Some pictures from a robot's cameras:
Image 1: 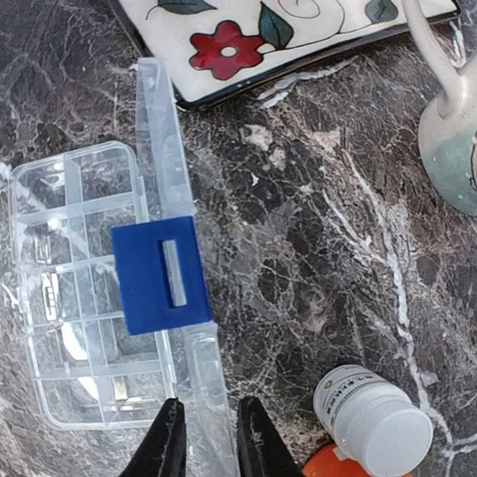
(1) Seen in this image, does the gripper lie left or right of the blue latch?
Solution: right
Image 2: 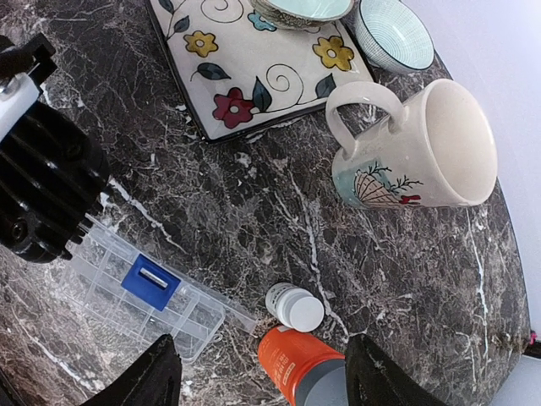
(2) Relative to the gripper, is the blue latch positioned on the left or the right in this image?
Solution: left
